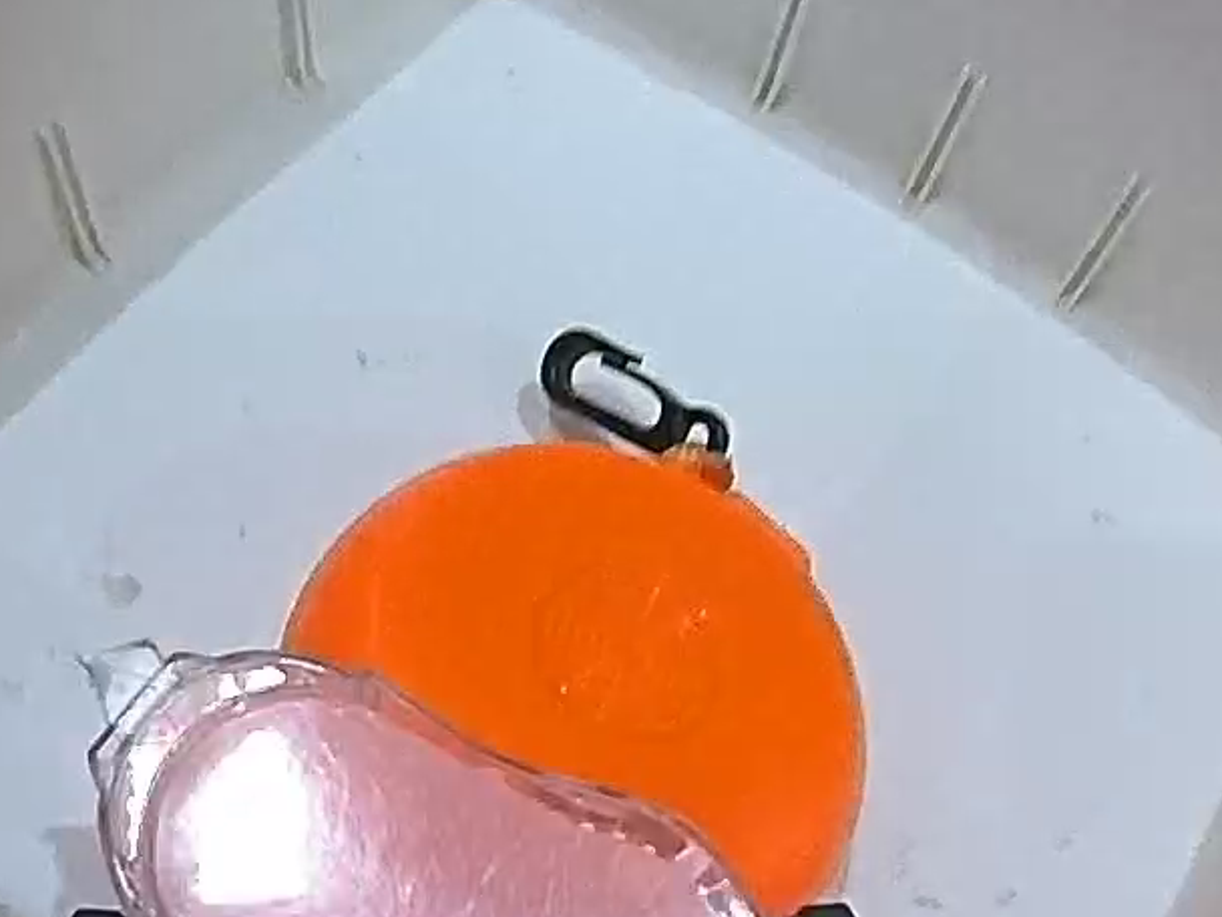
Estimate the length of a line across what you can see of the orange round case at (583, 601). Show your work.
Actual size ≈ 6.8 cm
Opposite edges: (390, 491), (864, 763)
Size in the image = √((864 - 390)² + (763 - 491)²) = 546 px
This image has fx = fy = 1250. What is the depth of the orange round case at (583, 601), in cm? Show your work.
Distance = focal length · actual size / size in the image = 1250 · 6.8 / 546 = 15.6 cm
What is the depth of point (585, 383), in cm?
20.3
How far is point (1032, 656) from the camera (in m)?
0.197
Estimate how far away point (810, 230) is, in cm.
23.2
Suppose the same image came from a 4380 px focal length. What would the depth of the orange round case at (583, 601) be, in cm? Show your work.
Distance = focal length · actual size / size in the image = 4380 · 6.8 / 546 = 54.5 cm
